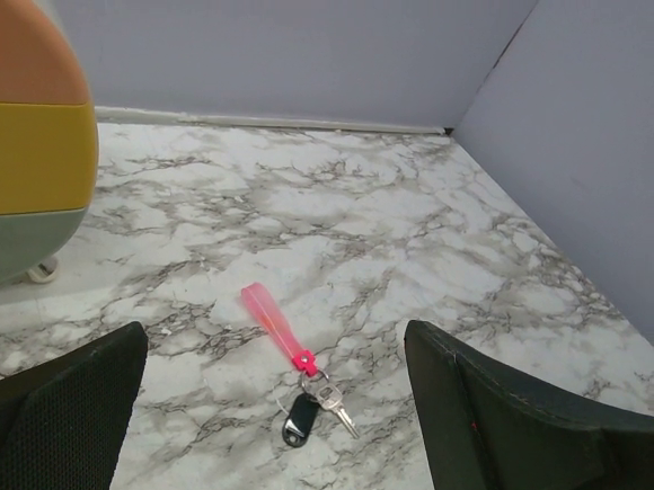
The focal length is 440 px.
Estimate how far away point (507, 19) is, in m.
0.739
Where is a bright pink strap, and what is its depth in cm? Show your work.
Location: (259, 301)
Edge pixels: (248, 287), (312, 376)
Size in pixels = √((312 − 248)² + (376 − 287)²) = 110 px
Actual size ≈ 10.9 cm
Distance = focal length × actual size / size in pixels = 440 × 10.9 / 110 = 43.6 cm
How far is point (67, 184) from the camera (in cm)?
29.1
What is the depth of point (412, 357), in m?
0.142
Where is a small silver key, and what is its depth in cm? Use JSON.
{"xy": [329, 397], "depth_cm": 39.2}
